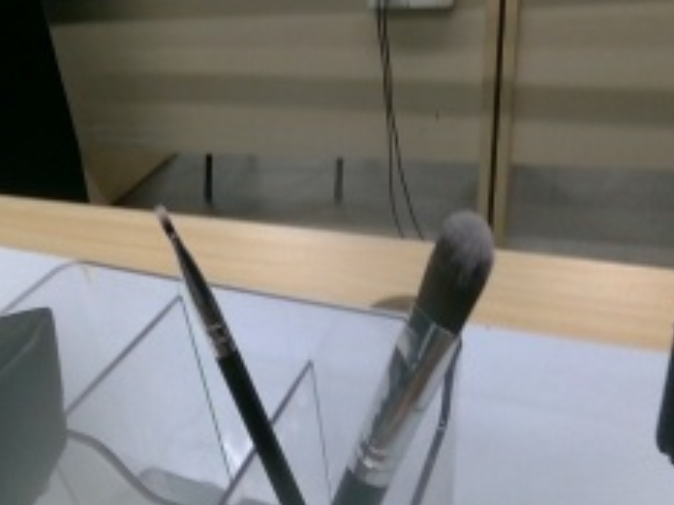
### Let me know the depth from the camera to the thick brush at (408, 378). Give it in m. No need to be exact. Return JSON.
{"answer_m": 0.15}

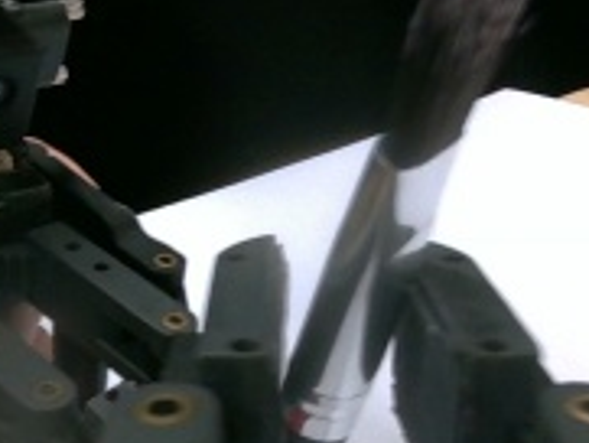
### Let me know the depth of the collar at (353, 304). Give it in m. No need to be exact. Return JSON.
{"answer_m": 0.09}

